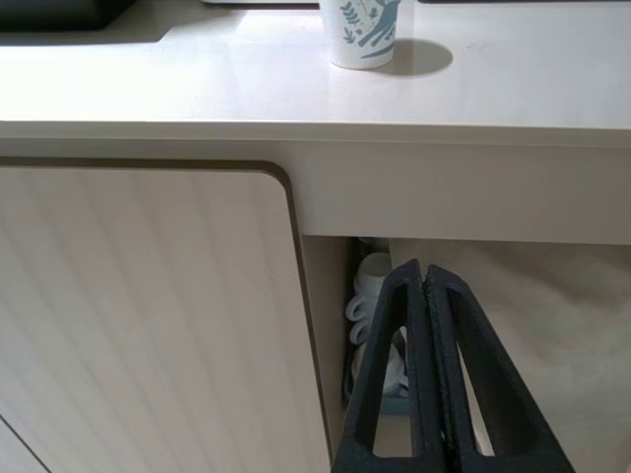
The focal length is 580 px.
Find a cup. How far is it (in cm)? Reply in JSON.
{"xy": [350, 45], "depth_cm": 44.8}
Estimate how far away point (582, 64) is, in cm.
46.2
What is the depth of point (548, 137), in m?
0.40
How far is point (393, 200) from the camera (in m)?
0.45
